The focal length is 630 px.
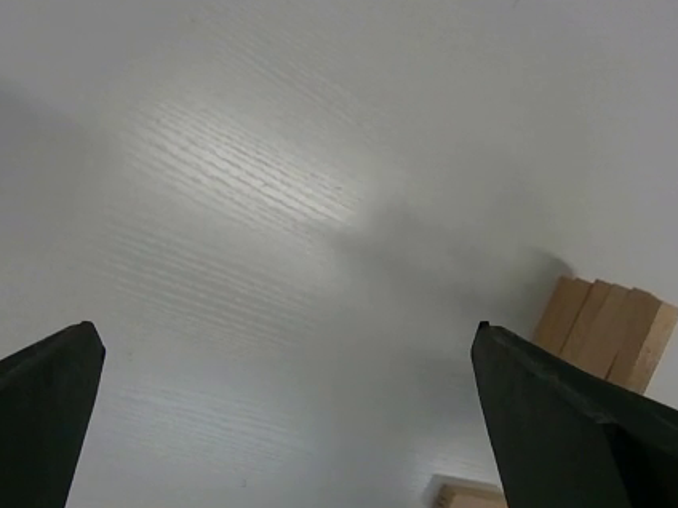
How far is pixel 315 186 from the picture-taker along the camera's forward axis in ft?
1.213

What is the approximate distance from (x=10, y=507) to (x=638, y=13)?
496 mm

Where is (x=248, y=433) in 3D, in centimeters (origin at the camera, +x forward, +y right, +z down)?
(39.2, -5.7, 11.3)

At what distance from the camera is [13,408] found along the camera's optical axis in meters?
0.103

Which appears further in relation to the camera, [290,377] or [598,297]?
[598,297]

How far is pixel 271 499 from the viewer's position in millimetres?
413

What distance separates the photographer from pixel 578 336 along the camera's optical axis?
461 mm

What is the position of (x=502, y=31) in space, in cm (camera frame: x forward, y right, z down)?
(40.5, 10.5, -14.3)

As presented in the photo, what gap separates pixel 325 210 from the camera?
37.7 cm

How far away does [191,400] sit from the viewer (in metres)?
0.367

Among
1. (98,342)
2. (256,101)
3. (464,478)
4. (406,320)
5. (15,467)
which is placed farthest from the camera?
(464,478)

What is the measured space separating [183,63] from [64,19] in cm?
5.8

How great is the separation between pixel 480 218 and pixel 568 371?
33.7 cm

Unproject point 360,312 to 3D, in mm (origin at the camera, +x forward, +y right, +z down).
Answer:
(409, 14, 38)

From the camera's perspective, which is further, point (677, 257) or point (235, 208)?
point (677, 257)

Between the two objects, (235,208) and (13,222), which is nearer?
(13,222)

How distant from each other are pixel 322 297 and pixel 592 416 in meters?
0.307

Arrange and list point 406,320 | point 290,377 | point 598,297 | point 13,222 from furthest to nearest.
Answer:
1. point 598,297
2. point 406,320
3. point 290,377
4. point 13,222

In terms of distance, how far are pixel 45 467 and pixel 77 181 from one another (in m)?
0.219

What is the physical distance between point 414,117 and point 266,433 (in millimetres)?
220

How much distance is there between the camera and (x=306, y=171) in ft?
1.196

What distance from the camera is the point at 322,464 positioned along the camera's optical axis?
1.397 feet

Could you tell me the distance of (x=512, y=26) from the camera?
1.338ft
